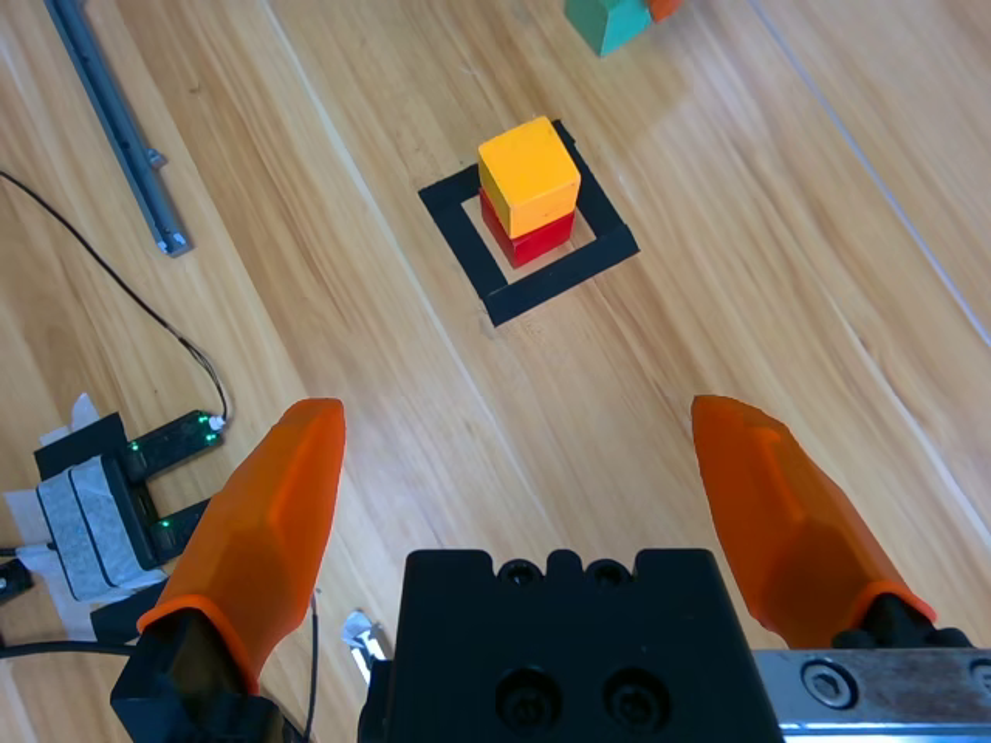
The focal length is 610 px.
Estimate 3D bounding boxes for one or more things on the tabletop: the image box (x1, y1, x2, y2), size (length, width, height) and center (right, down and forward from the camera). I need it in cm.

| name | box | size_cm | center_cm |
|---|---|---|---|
| black electronic device | [34, 410, 223, 570] | [11.1, 8.5, 1.9] | [-21.2, 5.1, 35.3] |

